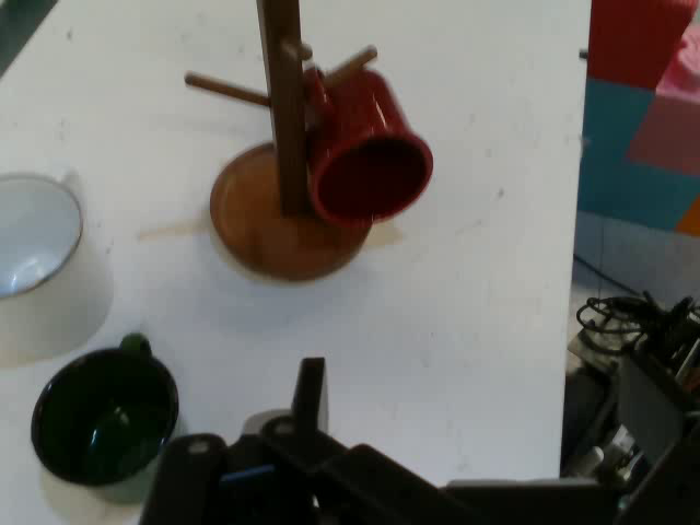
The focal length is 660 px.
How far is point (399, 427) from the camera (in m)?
0.502
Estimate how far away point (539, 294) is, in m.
0.567
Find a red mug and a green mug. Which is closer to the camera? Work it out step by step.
Red mug: pixel (370, 166), depth ≈ 58.1 cm
Green mug: pixel (105, 412), depth ≈ 50.0 cm
Compare the depths: 50.0 < 58.1
Closer: green mug
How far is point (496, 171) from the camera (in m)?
0.641
